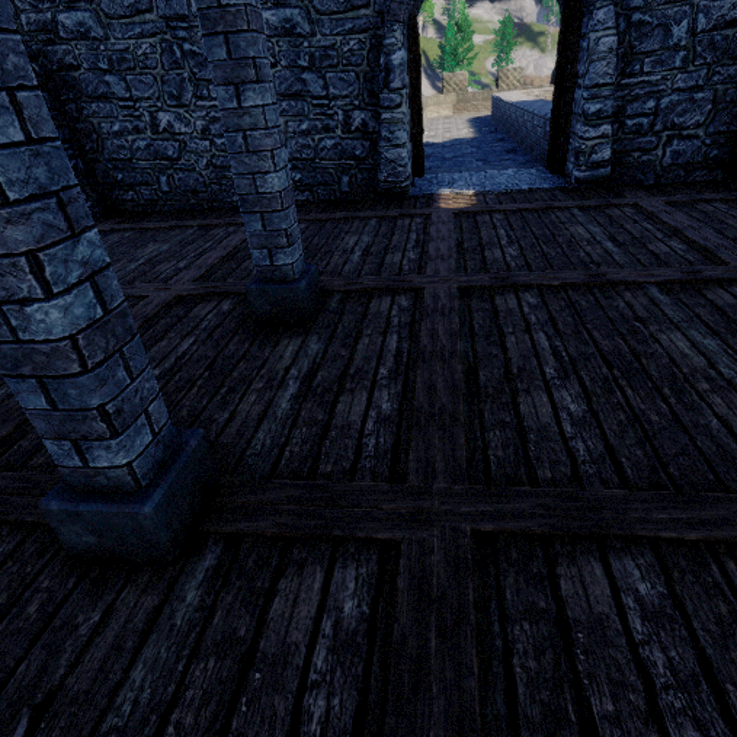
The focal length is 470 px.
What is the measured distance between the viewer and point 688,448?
250cm

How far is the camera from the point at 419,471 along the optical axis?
2.51 meters

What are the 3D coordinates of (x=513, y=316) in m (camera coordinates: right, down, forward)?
(1.27, -0.46, 4.00)

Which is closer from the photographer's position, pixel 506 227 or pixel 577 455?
pixel 577 455

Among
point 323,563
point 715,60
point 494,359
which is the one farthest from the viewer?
point 715,60

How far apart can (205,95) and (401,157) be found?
3.57m

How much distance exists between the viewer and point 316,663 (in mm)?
1783

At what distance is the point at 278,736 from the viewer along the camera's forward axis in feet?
5.26

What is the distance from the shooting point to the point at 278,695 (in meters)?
1.71

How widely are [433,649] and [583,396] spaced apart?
74.1 inches

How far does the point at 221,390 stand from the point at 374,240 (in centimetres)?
361

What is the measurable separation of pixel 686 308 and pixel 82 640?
4.56m

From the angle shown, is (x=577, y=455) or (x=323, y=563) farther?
(x=577, y=455)

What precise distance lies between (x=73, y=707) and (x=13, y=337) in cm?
134

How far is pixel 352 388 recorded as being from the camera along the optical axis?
3.29 meters

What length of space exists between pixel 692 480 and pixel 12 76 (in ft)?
10.6

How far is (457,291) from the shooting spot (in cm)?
456

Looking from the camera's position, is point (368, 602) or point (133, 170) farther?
point (133, 170)

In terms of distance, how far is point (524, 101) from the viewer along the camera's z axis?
45.3ft

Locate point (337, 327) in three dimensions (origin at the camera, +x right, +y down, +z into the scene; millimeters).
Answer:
(-265, -370, 4127)

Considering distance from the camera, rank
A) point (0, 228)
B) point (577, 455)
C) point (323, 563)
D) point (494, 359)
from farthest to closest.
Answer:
1. point (494, 359)
2. point (577, 455)
3. point (323, 563)
4. point (0, 228)

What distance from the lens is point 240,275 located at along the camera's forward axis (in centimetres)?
554

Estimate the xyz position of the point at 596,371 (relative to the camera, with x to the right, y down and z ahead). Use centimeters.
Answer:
(159, 1, 319)
